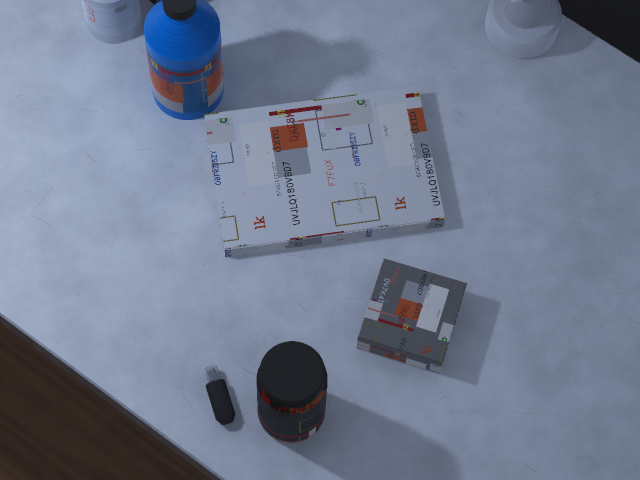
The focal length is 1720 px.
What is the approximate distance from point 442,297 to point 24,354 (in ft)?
3.54

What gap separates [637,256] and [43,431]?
1111 mm

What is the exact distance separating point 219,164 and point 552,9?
1.178 feet

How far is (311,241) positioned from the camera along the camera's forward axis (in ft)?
5.24

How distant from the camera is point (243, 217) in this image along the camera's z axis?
1596mm

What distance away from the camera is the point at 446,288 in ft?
5.11

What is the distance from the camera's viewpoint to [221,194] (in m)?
1.60

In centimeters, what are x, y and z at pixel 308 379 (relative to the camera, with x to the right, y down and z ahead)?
(-1.0, 11.6, 143.5)

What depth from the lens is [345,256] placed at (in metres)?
1.60

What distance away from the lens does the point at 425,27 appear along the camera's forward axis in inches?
66.92

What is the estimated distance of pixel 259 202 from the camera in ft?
5.26

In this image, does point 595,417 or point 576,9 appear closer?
point 595,417

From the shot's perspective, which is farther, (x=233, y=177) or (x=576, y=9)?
(x=576, y=9)

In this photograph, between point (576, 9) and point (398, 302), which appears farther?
point (576, 9)

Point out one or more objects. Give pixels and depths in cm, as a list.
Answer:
- jar (291, 391): 143.0 cm
- book (323, 171): 161.6 cm

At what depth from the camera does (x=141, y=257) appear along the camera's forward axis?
1.60m

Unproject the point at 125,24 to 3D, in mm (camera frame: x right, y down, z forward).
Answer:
(-188, -208, 1658)

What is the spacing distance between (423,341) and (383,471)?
0.396 ft
